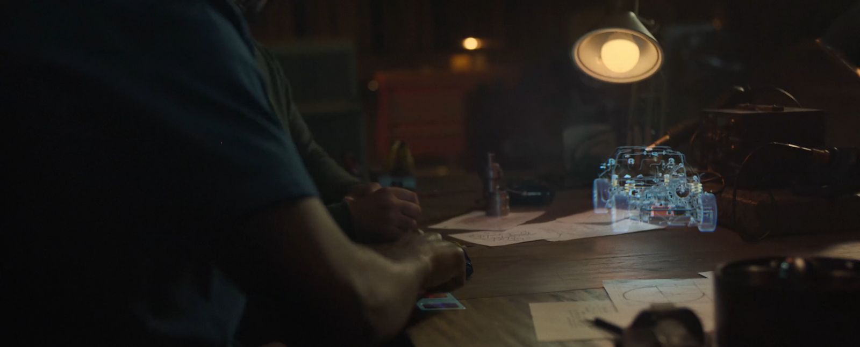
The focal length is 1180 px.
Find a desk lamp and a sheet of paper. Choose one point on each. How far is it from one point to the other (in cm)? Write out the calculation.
Desk lamp: at (618, 51), depth ~ 214.4 cm
Sheet of paper: at (586, 229), depth ~ 194.6 cm
Gap in the image plane ~ 32.6 cm
Depth gap = 214.4 - 194.6 = 19.8 cm
Straight-line distance = sqrt(gap in the image plane**2 + depth gap**2) = sqrt(32.6**2 + 19.8**2) = 38.1 cm
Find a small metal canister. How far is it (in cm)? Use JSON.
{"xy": [494, 189], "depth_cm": 215.7}
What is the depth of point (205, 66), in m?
1.298
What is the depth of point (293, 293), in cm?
131.6
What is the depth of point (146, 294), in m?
1.325
